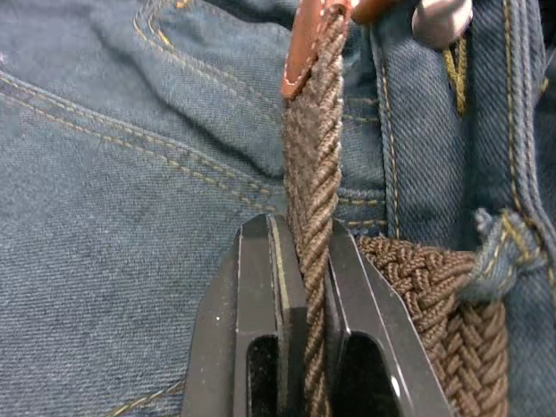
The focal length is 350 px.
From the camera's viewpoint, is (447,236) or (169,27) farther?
(169,27)

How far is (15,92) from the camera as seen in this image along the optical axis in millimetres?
121

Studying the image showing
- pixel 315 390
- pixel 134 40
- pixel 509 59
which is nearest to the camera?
pixel 315 390

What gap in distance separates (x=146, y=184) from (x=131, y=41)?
0.201ft

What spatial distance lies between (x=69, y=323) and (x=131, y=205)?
3.4cm

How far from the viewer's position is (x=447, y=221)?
3.61 inches

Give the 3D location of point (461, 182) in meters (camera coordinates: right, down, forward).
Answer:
(0.047, -0.007, 0.090)

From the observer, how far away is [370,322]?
0.193 feet

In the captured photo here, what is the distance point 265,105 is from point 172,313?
6.8 cm

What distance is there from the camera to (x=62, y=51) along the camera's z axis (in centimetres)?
13.0

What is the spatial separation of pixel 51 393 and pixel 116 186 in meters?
0.054

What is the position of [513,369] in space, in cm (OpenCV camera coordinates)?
(5.0, 3.4, 7.5)

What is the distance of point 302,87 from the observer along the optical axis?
3.24 inches

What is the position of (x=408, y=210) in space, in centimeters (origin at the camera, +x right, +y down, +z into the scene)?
(3.5, 0.0, 9.5)

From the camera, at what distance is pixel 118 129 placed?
111 mm

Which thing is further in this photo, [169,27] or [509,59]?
[169,27]

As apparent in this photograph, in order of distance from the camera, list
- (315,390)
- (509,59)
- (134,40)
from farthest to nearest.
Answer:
(134,40), (509,59), (315,390)

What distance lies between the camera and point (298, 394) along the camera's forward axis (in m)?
0.063

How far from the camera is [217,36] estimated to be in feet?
0.426

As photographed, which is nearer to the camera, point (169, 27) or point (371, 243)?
point (371, 243)

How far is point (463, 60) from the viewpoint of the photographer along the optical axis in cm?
9.3

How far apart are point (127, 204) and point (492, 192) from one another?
0.314ft

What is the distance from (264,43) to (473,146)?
80mm
